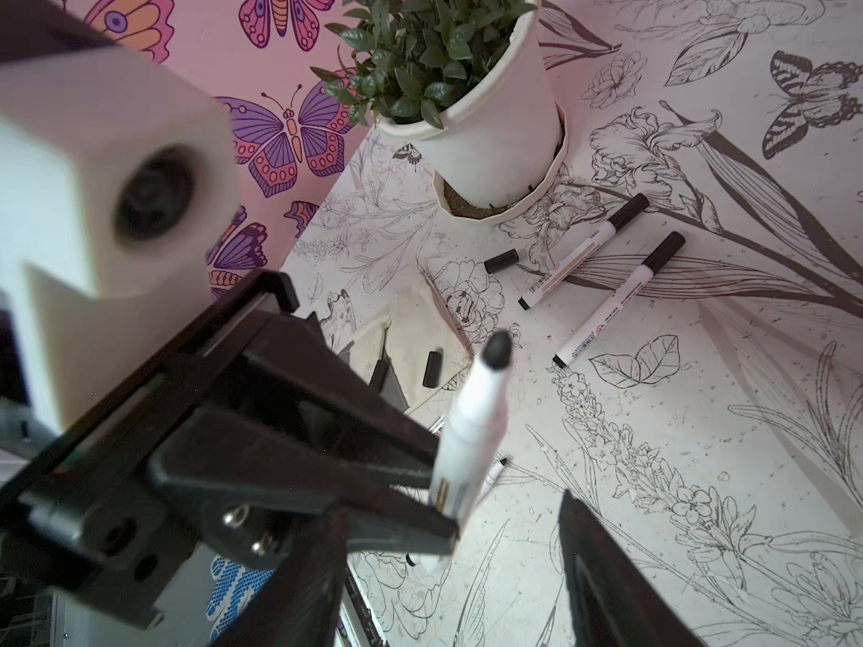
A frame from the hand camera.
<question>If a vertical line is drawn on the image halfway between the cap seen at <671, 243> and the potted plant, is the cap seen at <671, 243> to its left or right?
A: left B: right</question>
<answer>B: right</answer>
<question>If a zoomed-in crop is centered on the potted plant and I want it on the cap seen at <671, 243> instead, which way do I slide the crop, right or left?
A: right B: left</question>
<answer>A: right</answer>
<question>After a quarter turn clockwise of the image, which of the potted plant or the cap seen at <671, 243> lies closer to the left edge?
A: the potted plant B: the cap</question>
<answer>B: the cap</answer>
